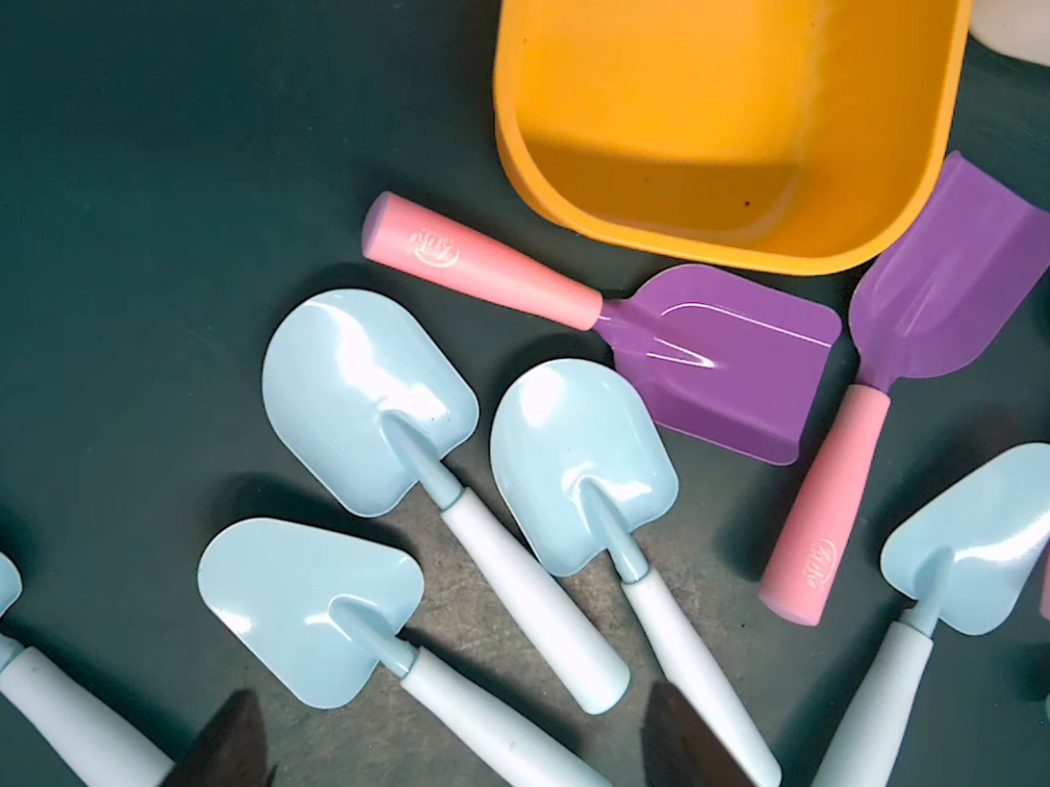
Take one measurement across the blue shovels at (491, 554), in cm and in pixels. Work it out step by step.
Actual size: about 20.2 cm
Opposite edges: (292, 311), (614, 704)
Apparent size = sqrt((614 - 292)^2 + (704 - 311)^2) = 508 px
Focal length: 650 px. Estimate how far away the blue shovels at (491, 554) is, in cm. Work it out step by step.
Depth = focal length * actual size / apparent size = 650 * 20.2 / 508 = 25.8 cm
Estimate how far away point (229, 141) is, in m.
0.265
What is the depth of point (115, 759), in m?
0.257
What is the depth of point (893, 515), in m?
0.311
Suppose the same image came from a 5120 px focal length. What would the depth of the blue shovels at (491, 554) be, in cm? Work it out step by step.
Depth = focal length * actual size / apparent size = 5120 * 20.2 / 508 = 203.6 cm
